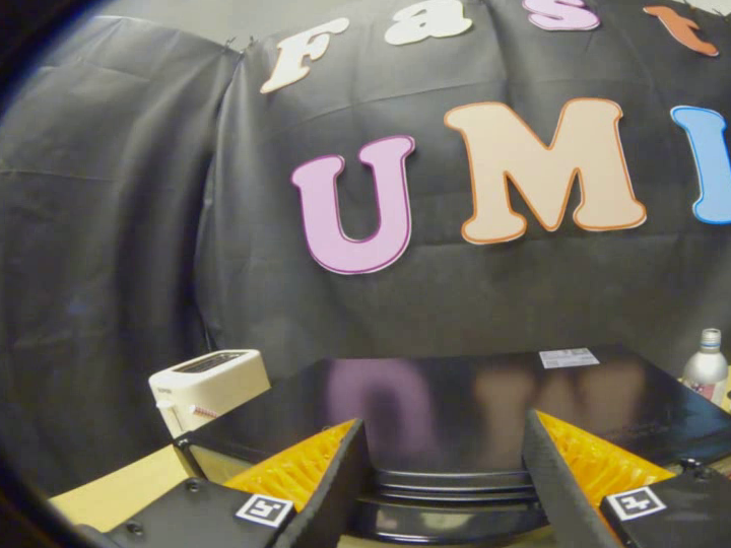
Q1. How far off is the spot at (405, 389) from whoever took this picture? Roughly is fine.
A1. Around 24 cm

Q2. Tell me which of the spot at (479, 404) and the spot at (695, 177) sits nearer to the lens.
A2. The spot at (479, 404)

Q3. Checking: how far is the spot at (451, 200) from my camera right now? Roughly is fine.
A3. Around 60 cm

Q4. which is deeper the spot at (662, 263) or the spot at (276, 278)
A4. The spot at (276, 278)

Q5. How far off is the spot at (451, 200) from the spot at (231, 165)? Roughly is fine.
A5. Around 67 cm

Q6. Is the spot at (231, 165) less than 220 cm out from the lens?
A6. Yep

